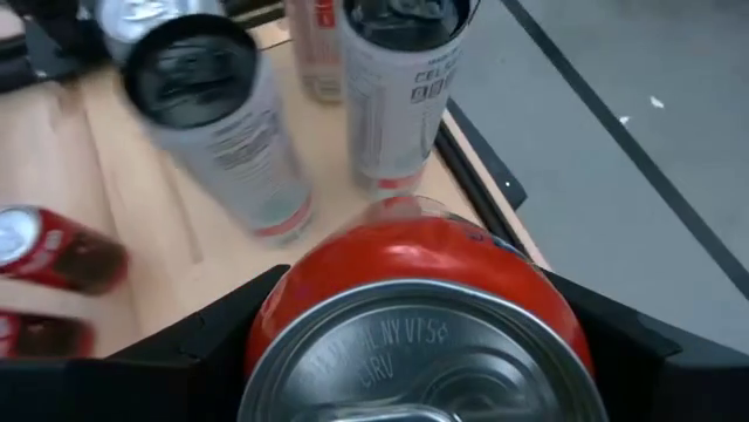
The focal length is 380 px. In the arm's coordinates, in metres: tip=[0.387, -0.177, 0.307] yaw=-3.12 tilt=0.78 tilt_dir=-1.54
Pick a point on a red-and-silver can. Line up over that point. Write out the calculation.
Red-and-silver can: at (417, 327)
Going straight down, the gripper lands at: (408, 277)
Offset right in the image ≈ -0.002 m
Offset up in the image ≈ -0.019 m
Image right, in the arm's axes = (cos(yaw), sin(yaw)) = (cos(-3.12), sin(-3.12)) = (-1.000, -0.022)
Image up, in the arm's axes = (-sin(yaw), cos(yaw)) = (0.022, -1.000)
Move = offset right × image right + offset up × image up = -0.002 × (-1.000, -0.022) + (-0.019) × (0.022, -1.000) = (0.002, 0.019) m
Target = tip + move = (0.387, -0.177) + (0.002, 0.019) = (0.389, -0.158) m
Distance to move = √(0.002² + 0.019²) = 0.019 m
Lined up already (within 0.02 m)? 0.019 < 0.02, so yes
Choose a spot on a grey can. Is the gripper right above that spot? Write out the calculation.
Grey can: at (414, 351)
Going straight down, the gripper lands at: (408, 277)
Offset right in the image ≈ -0.003 m
Offset up in the image ≈ -0.023 m
Image right, in the arm's axes = (cos(yaw), sin(yaw)) = (cos(-3.12), sin(-3.12)) = (-1.000, -0.022)
Image up, in the arm's axes = (-sin(yaw), cos(yaw)) = (0.022, -1.000)
Move = offset right × image right + offset up × image up = -0.003 × (-1.000, -0.022) + (-0.023) × (0.022, -1.000) = (0.002, 0.023) m
Target = tip + move = (0.387, -0.177) + (0.002, 0.023) = (0.389, -0.154) m
Distance to move = √(0.002² + 0.023²) = 0.023 m
Lined up (within 0.02 m)? 0.023 ≥ 0.02, so no
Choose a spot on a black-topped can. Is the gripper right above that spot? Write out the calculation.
Black-topped can: at (402, 34)
Going straight down, the gripper lands at: (408, 277)
Offset right in the image ≈ 0.002 m
Offset up in the image ≈ 0.104 m
Image right, in the arm's axes = (cos(yaw), sin(yaw)) = (cos(-3.12), sin(-3.12)) = (-1.000, -0.022)
Image up, in the arm's axes = (-sin(yaw), cos(yaw)) = (0.022, -1.000)
Move = offset right × image right + offset up × image up = 0.002 × (-1.000, -0.022) + 0.104 × (0.022, -1.000) = (0.000, -0.104) m
Target = tip + move = (0.387, -0.177) + (0.000, -0.104) = (0.387, -0.281) m
Distance to move = √(0.000² + (-0.104)²) = 0.104 m
Lined up (within 0.02 m)? 0.104 ≥ 0.02, so no
